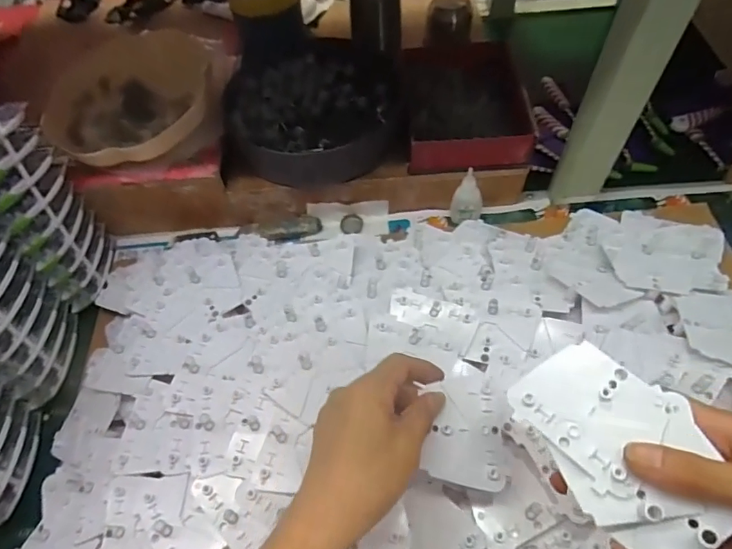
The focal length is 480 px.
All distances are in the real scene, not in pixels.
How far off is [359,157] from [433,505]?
0.354 metres

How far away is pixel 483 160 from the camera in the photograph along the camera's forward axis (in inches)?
21.19

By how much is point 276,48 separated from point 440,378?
47.5cm

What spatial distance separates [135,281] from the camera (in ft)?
1.666

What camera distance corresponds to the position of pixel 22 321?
439 mm

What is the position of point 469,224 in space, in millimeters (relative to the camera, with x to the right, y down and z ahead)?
(118, -58, 559)

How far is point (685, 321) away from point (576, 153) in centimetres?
19.4

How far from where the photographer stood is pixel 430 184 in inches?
22.17

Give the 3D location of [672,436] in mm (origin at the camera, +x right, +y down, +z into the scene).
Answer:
(177, 94, 286)

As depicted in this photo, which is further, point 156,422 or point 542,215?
point 542,215

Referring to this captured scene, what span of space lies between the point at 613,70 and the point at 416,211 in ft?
0.812

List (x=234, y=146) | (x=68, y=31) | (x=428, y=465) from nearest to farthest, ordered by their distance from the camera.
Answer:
(x=428, y=465)
(x=234, y=146)
(x=68, y=31)

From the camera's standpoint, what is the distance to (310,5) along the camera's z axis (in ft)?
2.393

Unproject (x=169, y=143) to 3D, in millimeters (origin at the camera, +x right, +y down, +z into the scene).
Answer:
(-218, -145, 528)

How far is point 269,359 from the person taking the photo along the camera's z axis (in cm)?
44.0

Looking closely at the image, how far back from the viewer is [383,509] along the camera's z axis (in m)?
0.291

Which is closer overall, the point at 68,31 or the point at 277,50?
the point at 277,50

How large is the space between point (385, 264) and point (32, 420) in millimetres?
380

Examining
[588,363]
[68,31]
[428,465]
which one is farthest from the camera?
[68,31]

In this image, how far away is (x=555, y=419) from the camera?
0.300 metres

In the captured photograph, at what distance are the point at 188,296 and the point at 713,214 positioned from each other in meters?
0.580

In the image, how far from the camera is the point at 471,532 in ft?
1.196
